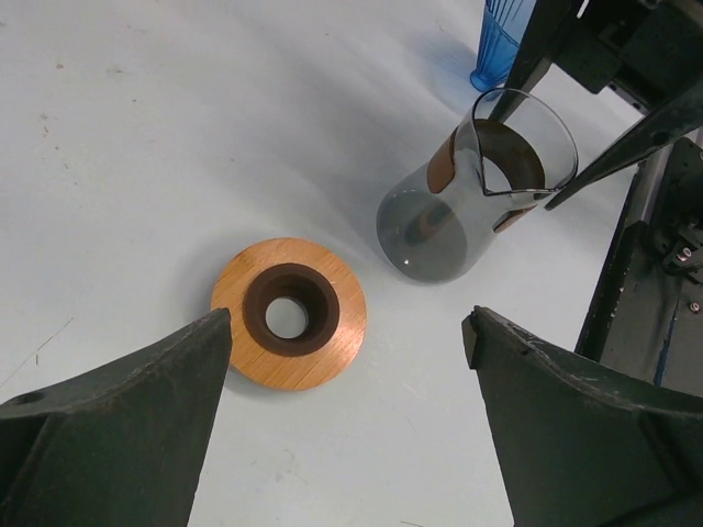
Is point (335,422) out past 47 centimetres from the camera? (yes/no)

No

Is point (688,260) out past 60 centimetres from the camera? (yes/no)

No

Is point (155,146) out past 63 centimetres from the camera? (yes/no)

No

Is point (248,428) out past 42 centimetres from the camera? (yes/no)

No

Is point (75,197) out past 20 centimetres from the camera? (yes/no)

Yes

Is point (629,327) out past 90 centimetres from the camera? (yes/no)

No

